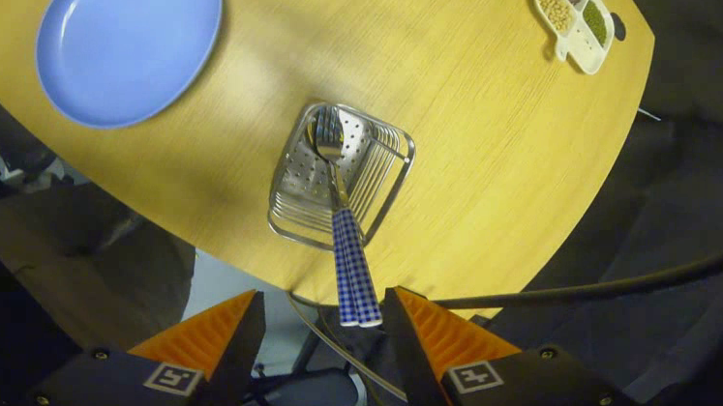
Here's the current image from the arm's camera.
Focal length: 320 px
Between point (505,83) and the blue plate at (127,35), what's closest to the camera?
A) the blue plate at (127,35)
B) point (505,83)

A) the blue plate at (127,35)

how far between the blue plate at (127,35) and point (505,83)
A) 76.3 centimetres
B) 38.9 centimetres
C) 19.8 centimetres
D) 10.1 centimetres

B) 38.9 centimetres

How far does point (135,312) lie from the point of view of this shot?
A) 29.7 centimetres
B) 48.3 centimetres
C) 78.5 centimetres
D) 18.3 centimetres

A) 29.7 centimetres

